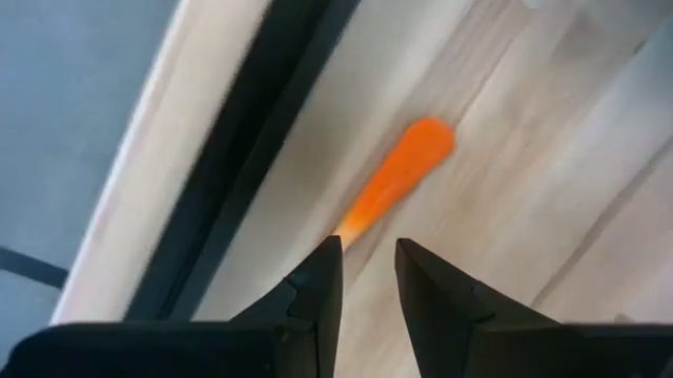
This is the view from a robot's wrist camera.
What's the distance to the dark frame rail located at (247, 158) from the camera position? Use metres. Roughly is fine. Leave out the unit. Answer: 0.10
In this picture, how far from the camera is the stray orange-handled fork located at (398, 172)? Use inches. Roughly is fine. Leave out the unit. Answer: 5
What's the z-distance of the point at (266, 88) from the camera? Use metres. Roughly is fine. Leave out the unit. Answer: 0.10
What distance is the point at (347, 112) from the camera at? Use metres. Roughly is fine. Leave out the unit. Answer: 0.11
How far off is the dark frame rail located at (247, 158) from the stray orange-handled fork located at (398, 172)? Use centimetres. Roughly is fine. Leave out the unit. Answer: 5
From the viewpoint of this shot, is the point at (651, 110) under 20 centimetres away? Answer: yes
